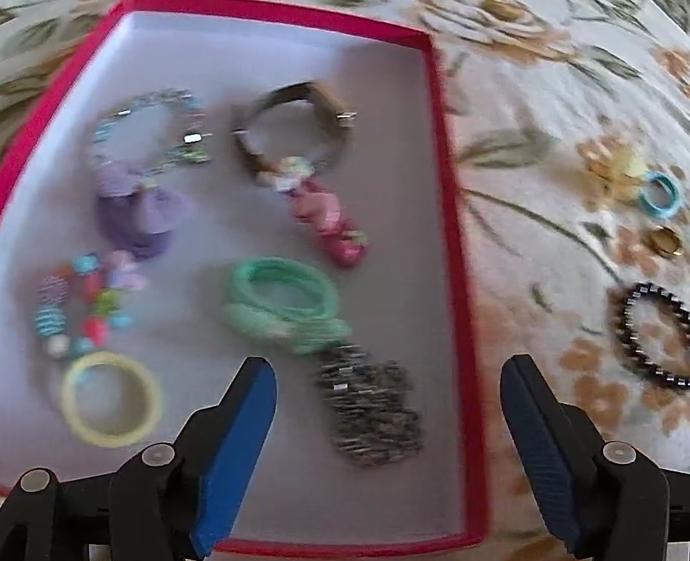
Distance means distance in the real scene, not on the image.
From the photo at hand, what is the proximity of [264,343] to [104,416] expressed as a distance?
0.073 m

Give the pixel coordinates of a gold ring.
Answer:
(667,243)

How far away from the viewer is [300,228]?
209 millimetres

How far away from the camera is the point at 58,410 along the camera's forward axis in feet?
0.498

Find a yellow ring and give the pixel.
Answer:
(112, 399)

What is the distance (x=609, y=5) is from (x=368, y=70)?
37.5 centimetres

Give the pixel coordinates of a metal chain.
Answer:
(370, 407)

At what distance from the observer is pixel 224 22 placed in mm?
259

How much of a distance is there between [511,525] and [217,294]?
0.502ft

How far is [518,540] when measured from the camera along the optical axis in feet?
0.496

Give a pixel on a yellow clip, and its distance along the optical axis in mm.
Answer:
[614, 170], 238 mm

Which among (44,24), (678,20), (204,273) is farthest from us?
(678,20)

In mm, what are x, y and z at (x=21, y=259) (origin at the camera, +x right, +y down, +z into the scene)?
(-153, -7, 176)

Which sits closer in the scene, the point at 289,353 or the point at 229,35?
the point at 289,353

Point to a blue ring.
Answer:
[661, 195]

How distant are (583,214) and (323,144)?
0.157 metres

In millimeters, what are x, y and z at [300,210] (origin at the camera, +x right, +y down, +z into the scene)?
(-20, -30, 198)

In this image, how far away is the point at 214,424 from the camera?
3.39 inches

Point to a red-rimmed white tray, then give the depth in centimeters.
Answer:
(446,215), 20.8 centimeters

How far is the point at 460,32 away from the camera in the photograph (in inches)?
12.00

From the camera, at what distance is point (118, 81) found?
0.768ft

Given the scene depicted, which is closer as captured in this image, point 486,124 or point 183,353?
point 183,353

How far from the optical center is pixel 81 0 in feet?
0.917
